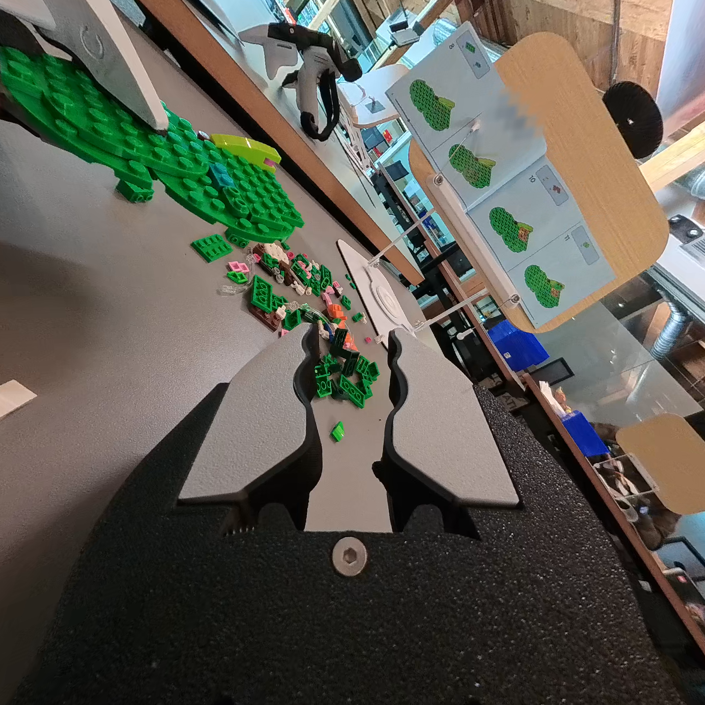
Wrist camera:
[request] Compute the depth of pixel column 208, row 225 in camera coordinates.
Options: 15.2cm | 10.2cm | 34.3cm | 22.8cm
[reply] 22.8cm
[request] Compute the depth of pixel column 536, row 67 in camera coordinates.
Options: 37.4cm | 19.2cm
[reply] 37.4cm
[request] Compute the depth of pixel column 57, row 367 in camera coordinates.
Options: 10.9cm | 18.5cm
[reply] 10.9cm
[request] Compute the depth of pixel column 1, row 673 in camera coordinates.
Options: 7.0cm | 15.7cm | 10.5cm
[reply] 7.0cm
